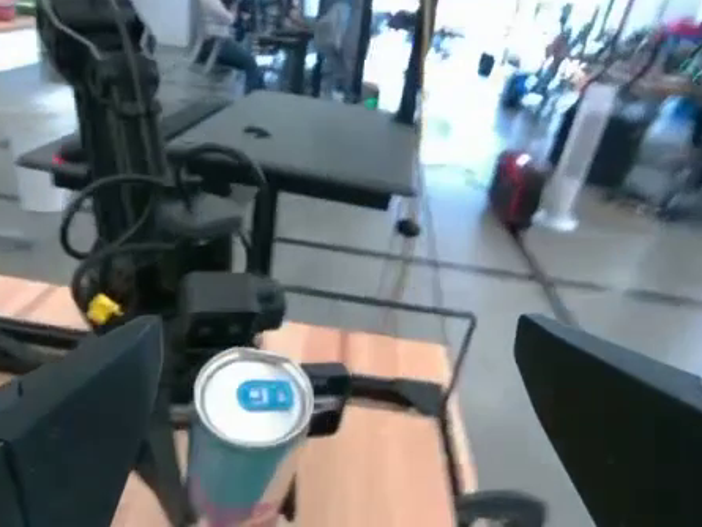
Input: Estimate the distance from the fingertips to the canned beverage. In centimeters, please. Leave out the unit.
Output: 12.3
